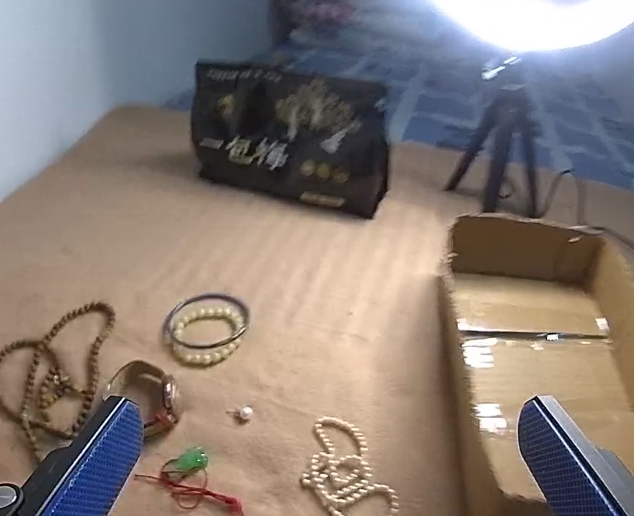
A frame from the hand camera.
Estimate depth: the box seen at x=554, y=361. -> About 32.2 centimetres.
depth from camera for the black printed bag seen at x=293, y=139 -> About 47.3 centimetres.
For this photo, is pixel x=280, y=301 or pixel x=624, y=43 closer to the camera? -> Pixel x=280, y=301.
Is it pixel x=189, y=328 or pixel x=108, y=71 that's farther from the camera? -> Pixel x=108, y=71.
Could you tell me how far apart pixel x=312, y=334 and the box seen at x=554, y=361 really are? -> About 19.7 centimetres.
